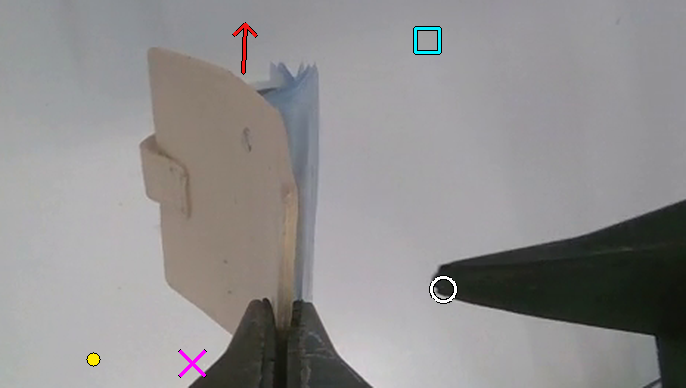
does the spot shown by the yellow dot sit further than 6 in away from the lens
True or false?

true

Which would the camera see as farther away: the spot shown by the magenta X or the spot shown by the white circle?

spot shown by the magenta X

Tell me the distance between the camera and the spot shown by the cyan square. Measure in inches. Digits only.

18

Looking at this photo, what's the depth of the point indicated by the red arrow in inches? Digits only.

16

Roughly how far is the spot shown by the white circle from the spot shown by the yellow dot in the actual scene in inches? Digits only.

10

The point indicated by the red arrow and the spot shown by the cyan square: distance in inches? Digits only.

5

